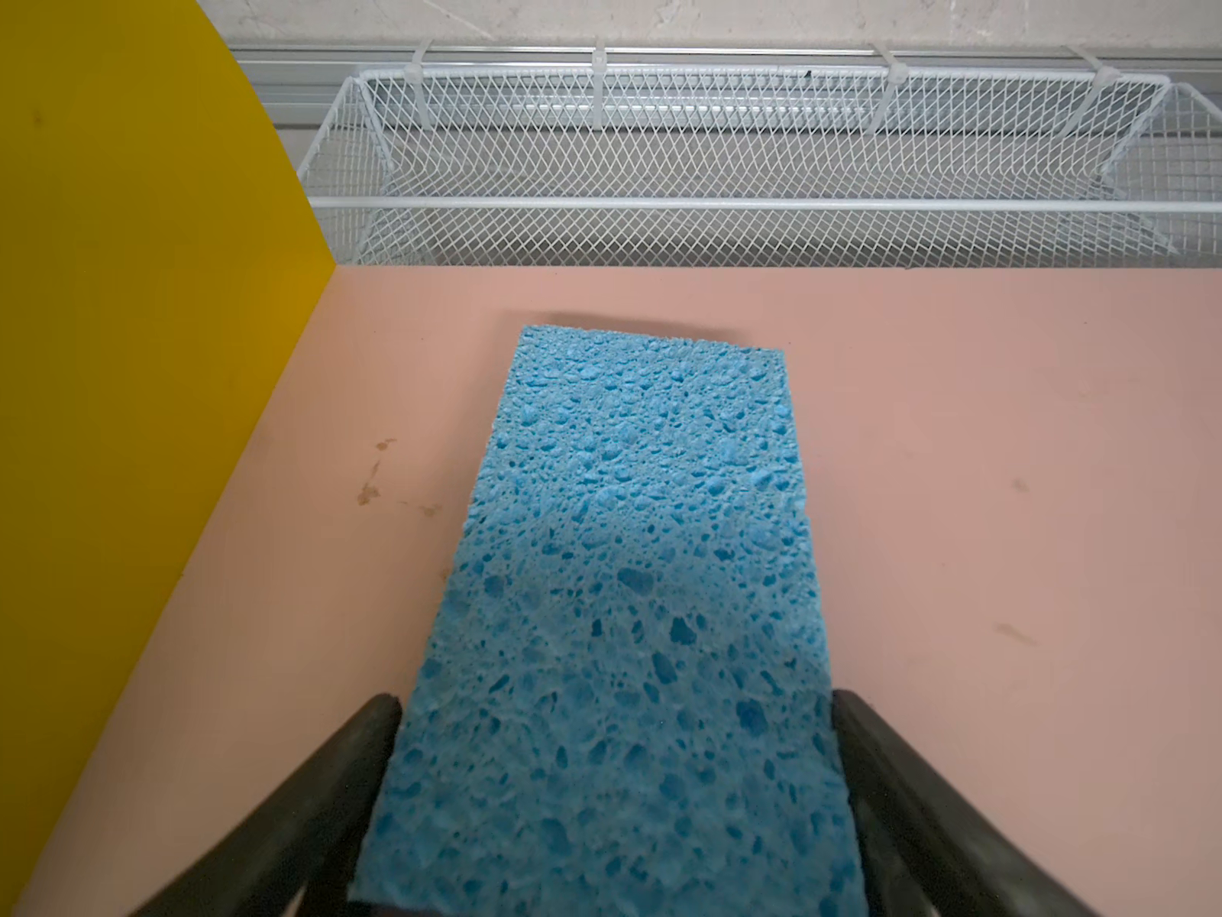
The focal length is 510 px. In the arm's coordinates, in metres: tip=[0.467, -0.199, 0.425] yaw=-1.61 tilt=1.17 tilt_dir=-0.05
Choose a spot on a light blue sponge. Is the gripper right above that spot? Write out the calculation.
Light blue sponge: at (591, 622)
Going straight down, the gripper lands at: (609, 732)
Error right in the picture ≈ -0.004 m
Error up in the picture ≈ 0.013 m
Picture right, in the arm's axes = (cos(yaw), sin(yaw)) = (cos(-1.61), sin(-1.61)) = (-0.039, -0.999)
Picture up, in the arm's axes = (-sin(yaw), cos(yaw)) = (0.999, -0.039)
Move = error right × picture right + error up × picture up = -0.004 × (-0.039, -0.999) + 0.013 × (0.999, -0.039) = (0.013, 0.003) m
Target = tip + move = (0.467, -0.199) + (0.013, 0.003) = (0.480, -0.196) m
Distance to move = √(0.013² + 0.003²) = 0.013 m
Lined up (within 0.02 m)? 0.013 < 0.02, so yes
